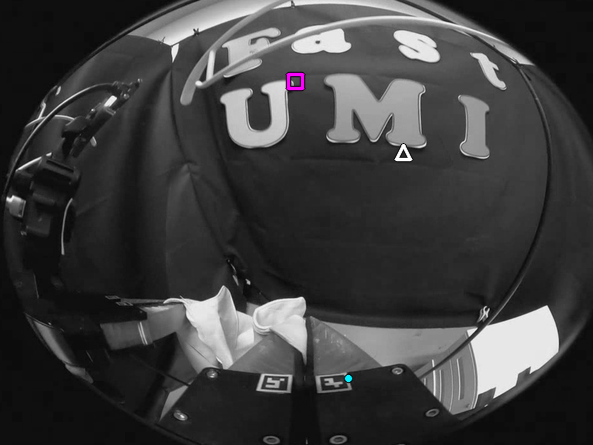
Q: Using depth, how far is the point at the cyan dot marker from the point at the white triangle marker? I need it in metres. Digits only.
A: 0.782
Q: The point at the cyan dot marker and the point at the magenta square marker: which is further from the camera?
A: point at the magenta square marker
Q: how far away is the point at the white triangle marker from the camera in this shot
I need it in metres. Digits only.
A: 0.639
